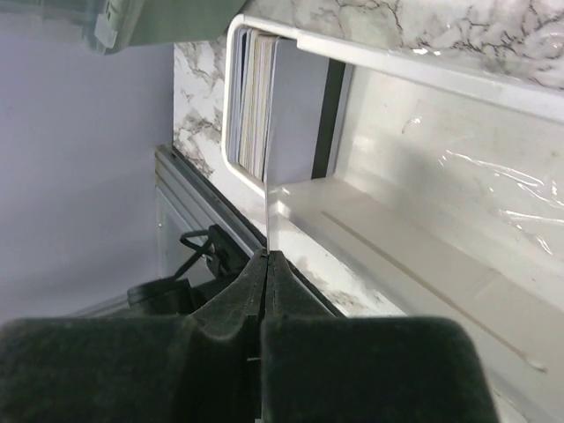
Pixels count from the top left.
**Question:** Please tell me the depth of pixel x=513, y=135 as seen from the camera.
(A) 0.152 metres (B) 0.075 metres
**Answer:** (A)

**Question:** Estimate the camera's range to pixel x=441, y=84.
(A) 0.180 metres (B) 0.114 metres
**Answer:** (B)

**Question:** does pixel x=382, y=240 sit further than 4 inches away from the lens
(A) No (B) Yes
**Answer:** (B)

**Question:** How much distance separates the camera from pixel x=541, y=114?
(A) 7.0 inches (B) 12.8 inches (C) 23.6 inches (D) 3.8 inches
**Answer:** (D)

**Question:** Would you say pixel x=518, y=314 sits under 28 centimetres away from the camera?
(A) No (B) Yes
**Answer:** (B)

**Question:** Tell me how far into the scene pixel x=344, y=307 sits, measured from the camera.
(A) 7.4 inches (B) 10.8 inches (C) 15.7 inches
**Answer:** (B)

